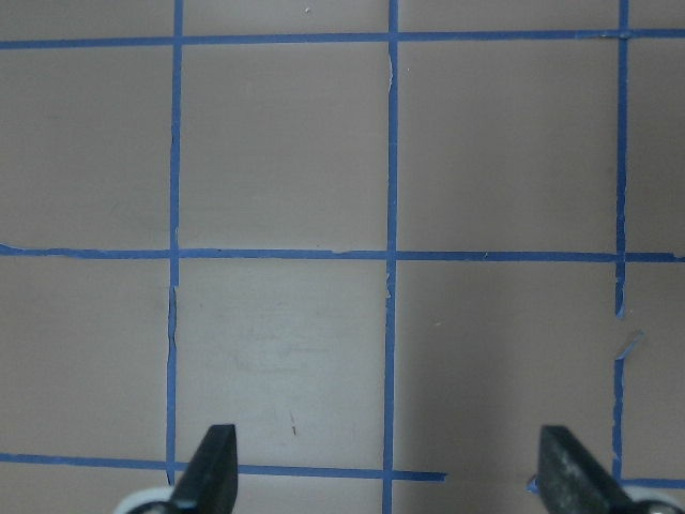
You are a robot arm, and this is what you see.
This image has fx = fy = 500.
> Tell me the depth offset from the spot at [221, 438] to the spot at [645, 455]. I need it in cm.
38.7
> Please report the distance between the lens and the spot at [73, 69]. I need it in cm.
55.9
> The spot at [361, 132] — depth? I need it in cm.
54.0
> Could you estimate how far the spot at [163, 231] is from the camera? I need it in cm.
55.2
